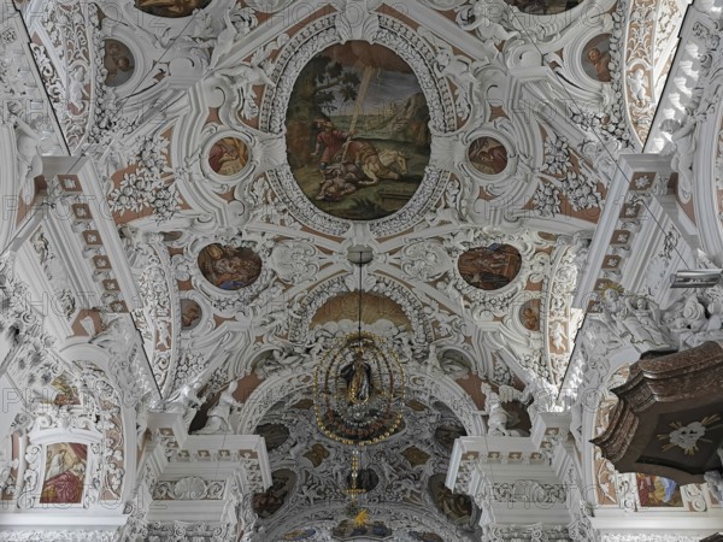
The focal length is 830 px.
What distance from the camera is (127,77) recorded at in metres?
11.5

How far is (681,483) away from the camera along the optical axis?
26.4ft

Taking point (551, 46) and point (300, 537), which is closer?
point (551, 46)

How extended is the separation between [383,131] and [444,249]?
8.01 ft

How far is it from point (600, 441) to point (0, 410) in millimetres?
6417

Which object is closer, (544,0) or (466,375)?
(544,0)

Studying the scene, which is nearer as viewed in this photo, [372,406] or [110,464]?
[110,464]

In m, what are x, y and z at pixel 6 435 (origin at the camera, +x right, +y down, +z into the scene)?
(-4.07, 1.89, 9.54)

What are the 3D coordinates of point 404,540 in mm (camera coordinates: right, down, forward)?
(1245, 7838, 24219)

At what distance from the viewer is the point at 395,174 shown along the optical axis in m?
13.8

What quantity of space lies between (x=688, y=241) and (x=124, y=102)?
24.2ft

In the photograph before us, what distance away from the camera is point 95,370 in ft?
37.7

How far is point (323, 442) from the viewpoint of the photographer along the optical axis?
20234mm

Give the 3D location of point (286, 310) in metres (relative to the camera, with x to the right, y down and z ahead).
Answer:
(-1.39, 0.73, 15.41)

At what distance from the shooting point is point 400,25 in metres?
12.2

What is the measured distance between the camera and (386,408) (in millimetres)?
16812

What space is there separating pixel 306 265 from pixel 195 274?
6.41 feet

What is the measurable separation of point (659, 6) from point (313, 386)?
8706mm

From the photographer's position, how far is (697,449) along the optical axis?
7508 mm

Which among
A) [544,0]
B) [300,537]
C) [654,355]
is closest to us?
[654,355]

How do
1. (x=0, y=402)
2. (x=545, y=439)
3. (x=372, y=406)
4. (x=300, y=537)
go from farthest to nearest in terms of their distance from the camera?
(x=300, y=537) → (x=372, y=406) → (x=545, y=439) → (x=0, y=402)

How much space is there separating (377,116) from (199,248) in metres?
3.78

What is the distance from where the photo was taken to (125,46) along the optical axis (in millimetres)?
11383
